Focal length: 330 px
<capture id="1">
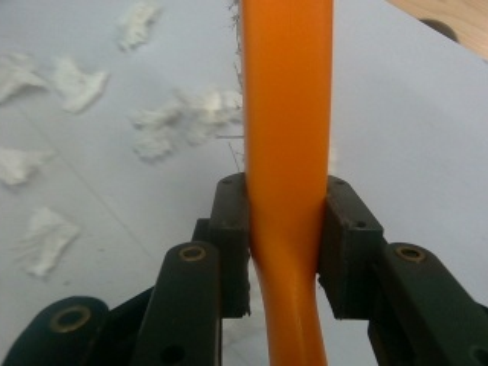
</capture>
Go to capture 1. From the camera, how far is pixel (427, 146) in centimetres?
23.9 centimeters

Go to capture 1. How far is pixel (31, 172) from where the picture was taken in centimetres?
23.2 centimeters

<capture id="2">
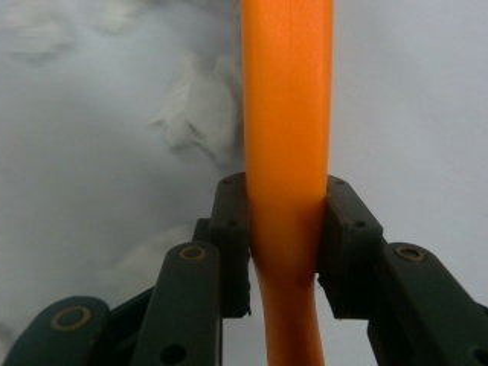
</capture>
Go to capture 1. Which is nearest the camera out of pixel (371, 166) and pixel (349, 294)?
pixel (349, 294)

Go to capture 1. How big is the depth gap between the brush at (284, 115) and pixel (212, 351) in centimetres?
3.4 centimeters

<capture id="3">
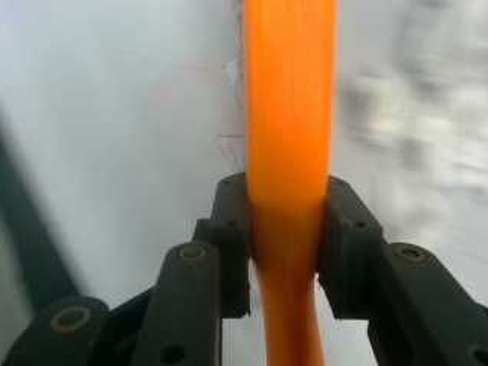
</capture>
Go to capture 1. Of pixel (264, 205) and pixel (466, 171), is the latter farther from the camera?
yes

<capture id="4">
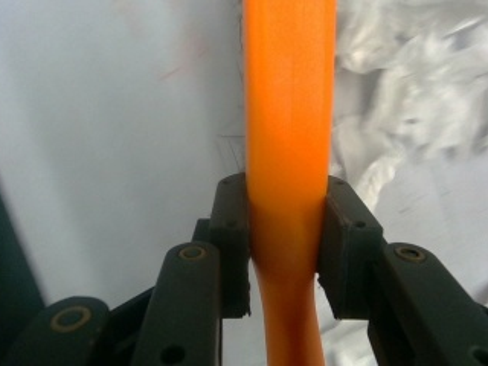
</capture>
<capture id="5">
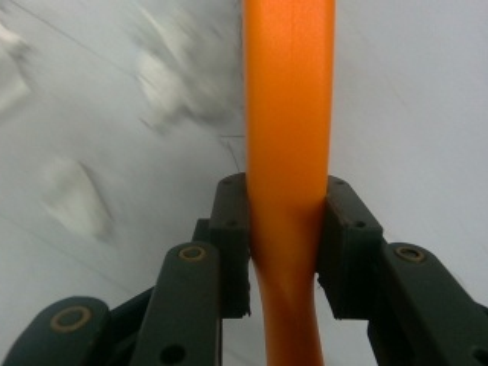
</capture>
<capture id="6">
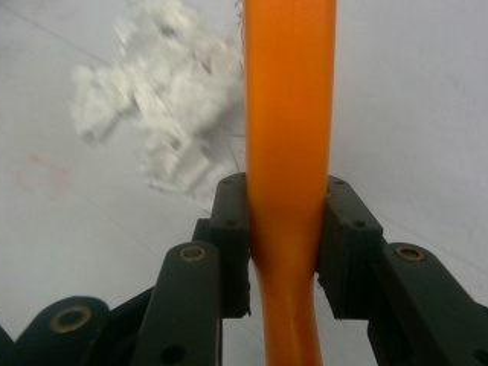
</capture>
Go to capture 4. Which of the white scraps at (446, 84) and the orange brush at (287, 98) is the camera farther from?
the white scraps

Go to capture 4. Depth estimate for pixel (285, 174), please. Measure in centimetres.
8.4 centimeters

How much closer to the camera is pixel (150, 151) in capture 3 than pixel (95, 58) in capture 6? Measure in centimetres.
9.9 centimeters

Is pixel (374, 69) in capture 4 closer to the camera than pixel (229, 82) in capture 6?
yes

